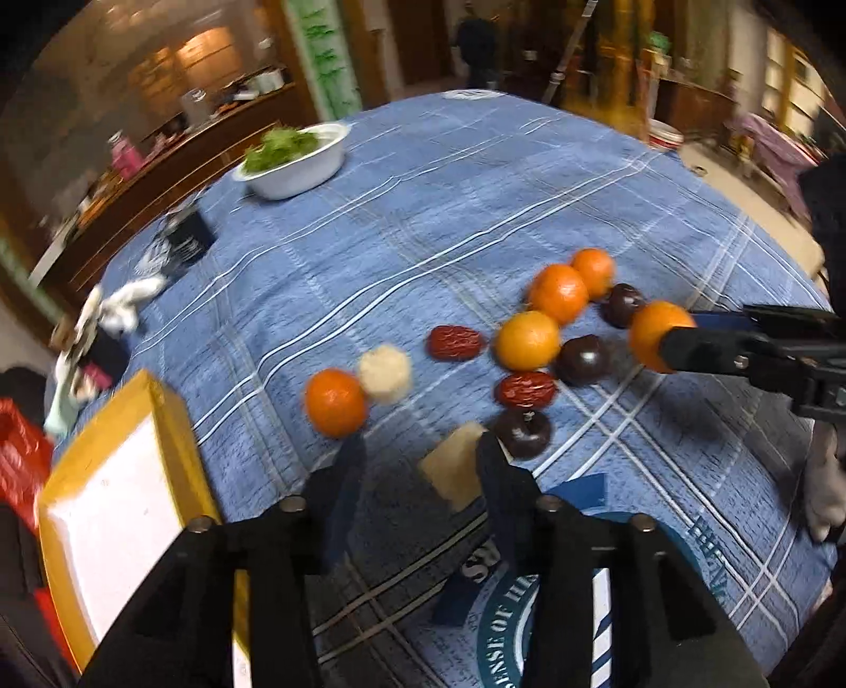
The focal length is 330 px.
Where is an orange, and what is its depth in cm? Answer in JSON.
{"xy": [336, 405], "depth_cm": 14.7}
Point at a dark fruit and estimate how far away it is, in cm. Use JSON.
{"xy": [580, 364], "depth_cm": 15.0}
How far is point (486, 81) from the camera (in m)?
2.228
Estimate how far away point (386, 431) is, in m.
0.165
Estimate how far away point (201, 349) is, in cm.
21.9
